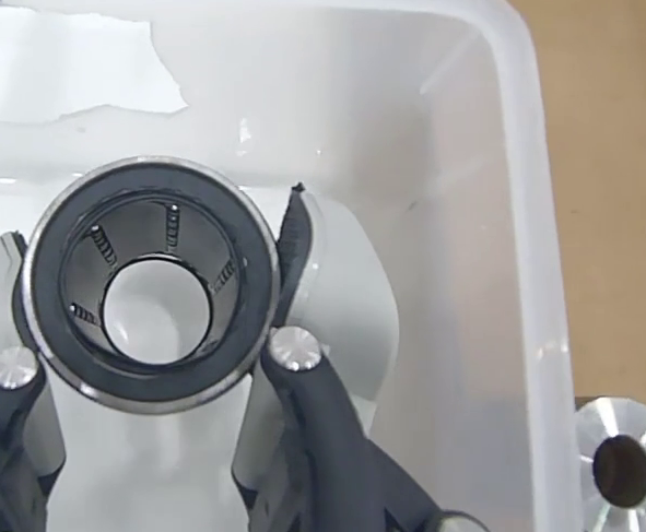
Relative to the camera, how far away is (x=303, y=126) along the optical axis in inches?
6.51

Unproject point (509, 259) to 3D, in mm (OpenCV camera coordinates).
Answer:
(36, -1, 114)

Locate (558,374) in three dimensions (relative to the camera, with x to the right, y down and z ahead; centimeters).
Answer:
(4.1, 1.9, 10.8)

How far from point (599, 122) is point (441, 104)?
133 mm

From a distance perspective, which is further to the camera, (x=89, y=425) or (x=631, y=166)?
(x=631, y=166)

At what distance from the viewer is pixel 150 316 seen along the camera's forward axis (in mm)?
183

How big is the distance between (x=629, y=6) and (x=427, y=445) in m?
0.227

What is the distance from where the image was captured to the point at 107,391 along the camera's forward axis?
0.090 metres

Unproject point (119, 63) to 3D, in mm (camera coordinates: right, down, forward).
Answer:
(-52, -53, 125)

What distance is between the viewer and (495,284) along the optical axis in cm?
11.8

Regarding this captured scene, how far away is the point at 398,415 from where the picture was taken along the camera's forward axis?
0.156m

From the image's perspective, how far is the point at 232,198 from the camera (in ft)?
0.354

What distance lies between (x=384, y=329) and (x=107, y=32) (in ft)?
0.300

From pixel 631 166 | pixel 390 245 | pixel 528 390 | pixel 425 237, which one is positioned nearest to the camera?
pixel 528 390

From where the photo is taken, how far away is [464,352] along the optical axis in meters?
0.127

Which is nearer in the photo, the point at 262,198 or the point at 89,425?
the point at 89,425

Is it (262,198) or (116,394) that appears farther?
(262,198)

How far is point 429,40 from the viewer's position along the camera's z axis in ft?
0.418

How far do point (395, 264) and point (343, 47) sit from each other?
6.5cm

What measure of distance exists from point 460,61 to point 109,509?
0.168 m

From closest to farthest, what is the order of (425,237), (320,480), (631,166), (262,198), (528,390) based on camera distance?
(320,480) < (528,390) < (425,237) < (262,198) < (631,166)

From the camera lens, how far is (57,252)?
3.77 inches
